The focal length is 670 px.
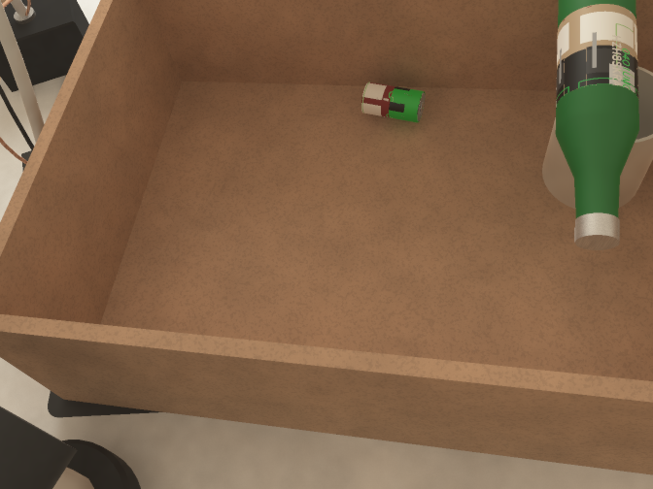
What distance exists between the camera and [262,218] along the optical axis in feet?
2.220

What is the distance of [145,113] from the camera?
699 millimetres

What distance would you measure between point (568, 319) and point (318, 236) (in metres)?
0.242

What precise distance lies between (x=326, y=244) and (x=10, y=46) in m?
0.324

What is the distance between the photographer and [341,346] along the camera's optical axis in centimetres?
59.8

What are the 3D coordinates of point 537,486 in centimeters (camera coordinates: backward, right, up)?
(-52.5, 16.5, -18.9)

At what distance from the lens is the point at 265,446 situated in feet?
1.851

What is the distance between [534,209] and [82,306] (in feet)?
1.422

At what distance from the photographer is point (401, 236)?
64.8cm

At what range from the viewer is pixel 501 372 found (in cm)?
40.0

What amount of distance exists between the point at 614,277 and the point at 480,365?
0.261 m

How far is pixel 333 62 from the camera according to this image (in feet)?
2.381

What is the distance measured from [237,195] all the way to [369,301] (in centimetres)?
18.5

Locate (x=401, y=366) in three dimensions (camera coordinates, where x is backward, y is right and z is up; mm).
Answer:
(-409, 46, -74)

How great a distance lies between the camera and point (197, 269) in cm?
65.6

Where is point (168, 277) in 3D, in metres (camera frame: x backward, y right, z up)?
(-0.655, -0.156, -0.032)

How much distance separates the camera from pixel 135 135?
68.1 cm
